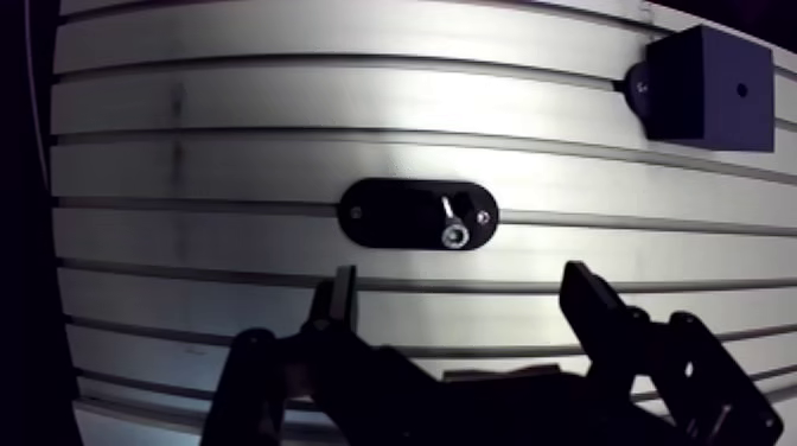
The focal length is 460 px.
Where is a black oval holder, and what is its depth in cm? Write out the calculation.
Location: (391, 214)
Edge pixels: (336, 211), (499, 217)
Apparent span = sqrt((499 - 336)^2 + (217 - 211)^2) = 163 px
Physical span ≈ 10.6 cm
Depth = focal length * physical span / apparent span = 460 * 10.6 / 163 = 29.9 cm
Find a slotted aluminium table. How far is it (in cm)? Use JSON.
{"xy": [237, 154], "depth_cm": 29.5}
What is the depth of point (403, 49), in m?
0.283
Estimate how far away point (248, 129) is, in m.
0.296
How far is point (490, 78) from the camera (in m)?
0.287
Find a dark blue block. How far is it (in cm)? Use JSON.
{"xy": [702, 87], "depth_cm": 22.0}
